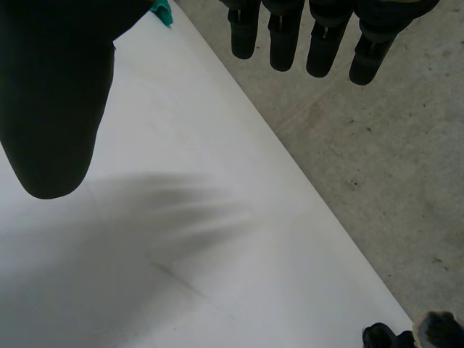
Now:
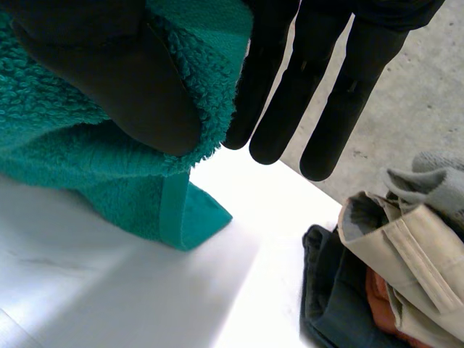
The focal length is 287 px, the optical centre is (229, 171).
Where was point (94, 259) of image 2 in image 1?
[198, 281]
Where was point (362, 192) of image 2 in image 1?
[450, 314]
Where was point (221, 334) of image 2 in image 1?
out of view
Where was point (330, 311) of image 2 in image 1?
out of view
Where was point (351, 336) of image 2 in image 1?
out of view
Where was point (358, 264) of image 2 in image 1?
out of view
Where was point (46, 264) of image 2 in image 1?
[166, 272]
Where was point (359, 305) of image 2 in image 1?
out of view
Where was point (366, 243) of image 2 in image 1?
out of view
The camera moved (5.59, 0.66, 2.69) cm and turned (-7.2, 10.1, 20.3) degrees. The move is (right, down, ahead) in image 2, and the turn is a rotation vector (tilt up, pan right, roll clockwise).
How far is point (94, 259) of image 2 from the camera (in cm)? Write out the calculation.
In image 1: (198, 281)
Lens distortion: small
Without the rotation = (198, 281) rotated by (7.2, -10.1, -20.3) degrees = (183, 256)
Parallax in x = 183 − 94 = 89 px
Pixels from centre = 183 − 229 = -46 px
Depth = (focal length × move right − pixels from centre × move ahead) ÷ parallax = (287 × 5.59 − (-46) × 2.69) ÷ 89 = (1604.33 − (-123.74)) ÷ 89 = 1728.07 ÷ 89 = 19.4 cm
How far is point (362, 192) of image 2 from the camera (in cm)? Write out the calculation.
In image 1: (450, 314)
Lens distortion: small
Without the rotation = (450, 314) rotated by (7.2, -10.1, -20.3) degrees = (397, 195)
Parallax in x = 397 − 362 = 35 px
Pixels from centre = 397 − 229 = 168 px
Depth = (focal length × move right − pixels from centre × move ahead) ÷ parallax = (287 × 5.59 − 168 × 2.69) ÷ 35 = (1604.33 − 451.92) ÷ 35 = 1152.41 ÷ 35 = 32.9 cm
